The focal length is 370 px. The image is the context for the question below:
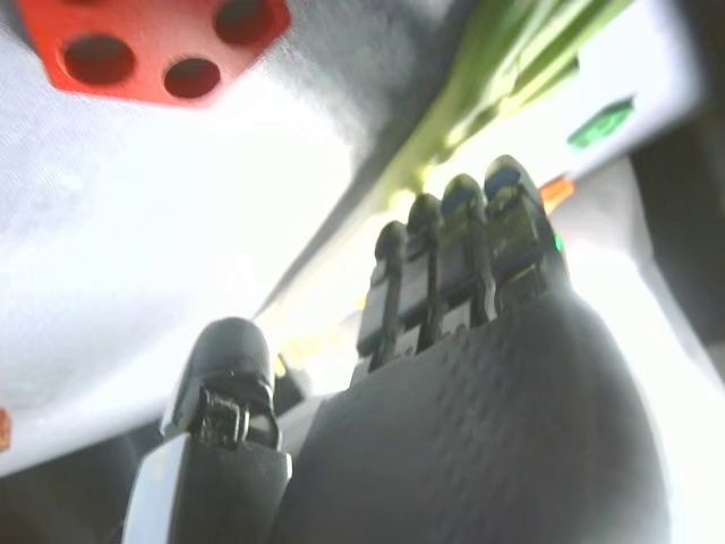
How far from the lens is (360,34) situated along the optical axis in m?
0.103

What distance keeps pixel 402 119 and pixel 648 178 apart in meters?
0.488

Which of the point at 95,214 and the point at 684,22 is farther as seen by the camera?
the point at 684,22

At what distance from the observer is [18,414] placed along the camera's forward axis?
0.289 meters

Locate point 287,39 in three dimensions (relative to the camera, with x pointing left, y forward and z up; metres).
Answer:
(0.025, 0.094, 0.062)

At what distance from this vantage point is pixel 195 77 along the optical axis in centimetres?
8.8

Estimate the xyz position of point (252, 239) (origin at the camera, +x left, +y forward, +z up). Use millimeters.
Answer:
(70, 196, 23)

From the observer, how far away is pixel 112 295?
184 mm

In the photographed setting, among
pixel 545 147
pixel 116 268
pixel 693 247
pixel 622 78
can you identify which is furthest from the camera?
pixel 693 247

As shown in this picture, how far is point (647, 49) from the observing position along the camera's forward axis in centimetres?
19.9

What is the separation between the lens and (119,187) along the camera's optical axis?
11.7 cm

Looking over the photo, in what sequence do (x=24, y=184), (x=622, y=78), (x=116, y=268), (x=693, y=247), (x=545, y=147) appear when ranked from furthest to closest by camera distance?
(x=693, y=247)
(x=545, y=147)
(x=622, y=78)
(x=116, y=268)
(x=24, y=184)

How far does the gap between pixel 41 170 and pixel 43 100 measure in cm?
2.6

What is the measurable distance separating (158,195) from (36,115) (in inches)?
1.87

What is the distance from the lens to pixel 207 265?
203mm

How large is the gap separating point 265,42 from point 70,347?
0.233 meters

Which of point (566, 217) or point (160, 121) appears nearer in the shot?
point (160, 121)

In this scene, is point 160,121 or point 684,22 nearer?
point 160,121

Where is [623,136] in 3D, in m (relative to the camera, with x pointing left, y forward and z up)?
(-0.239, 0.363, 0.145)

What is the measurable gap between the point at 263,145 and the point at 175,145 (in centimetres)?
2.9

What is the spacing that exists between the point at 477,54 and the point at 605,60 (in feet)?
0.412

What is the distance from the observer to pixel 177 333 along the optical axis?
0.957 ft

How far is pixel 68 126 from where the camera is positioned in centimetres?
9.0
